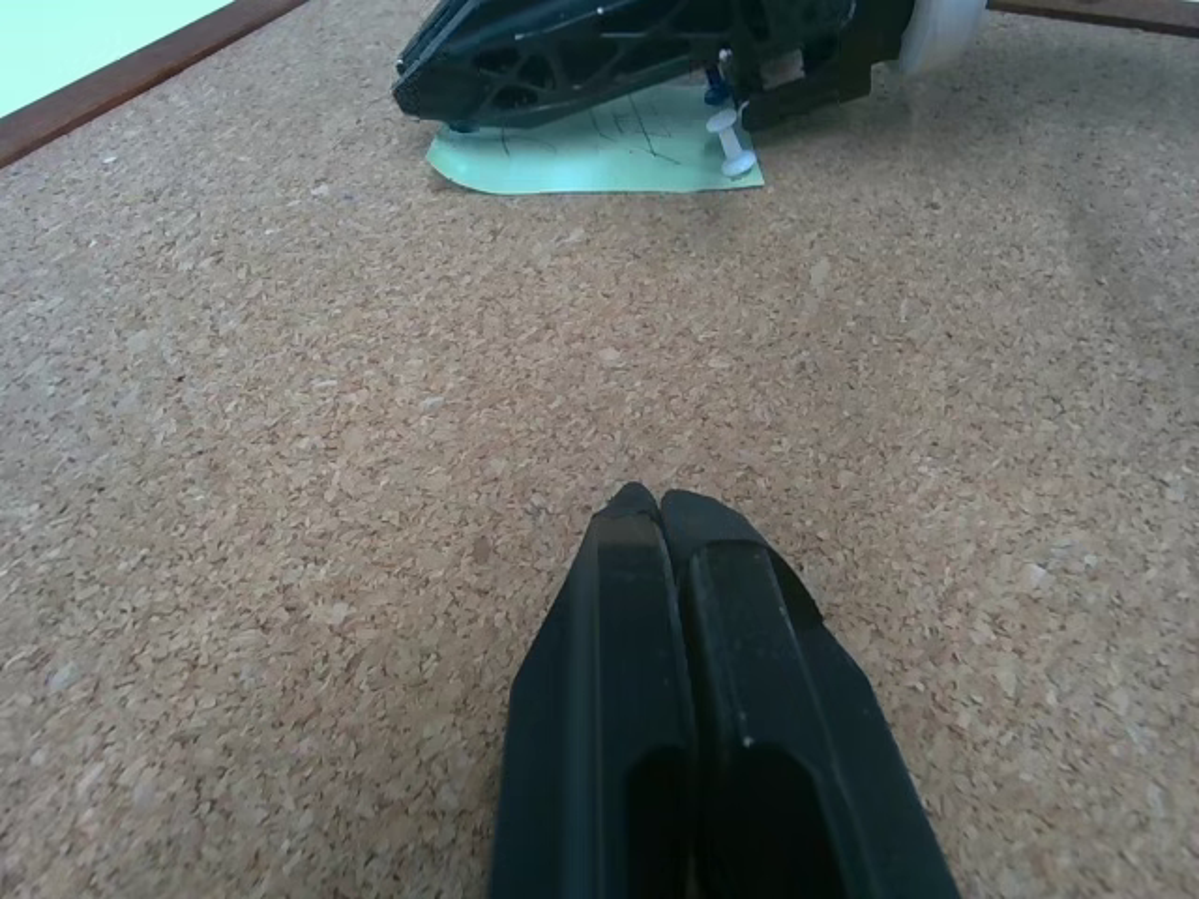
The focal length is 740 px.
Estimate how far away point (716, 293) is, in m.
0.14
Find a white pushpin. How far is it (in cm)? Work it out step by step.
Pixel: (739, 160)
Edges: (716, 112), (742, 172)
Apparent span = √((742 − 716)² + (172 − 112)²) = 65 px
Actual span ≈ 1.5 cm
Distance from the camera = focal length × actual span ÷ apparent span = 740 × 1.5 ÷ 65 = 17.1 cm
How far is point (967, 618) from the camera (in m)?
0.10
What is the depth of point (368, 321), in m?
0.14
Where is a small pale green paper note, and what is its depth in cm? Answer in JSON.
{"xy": [643, 141], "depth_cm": 17.0}
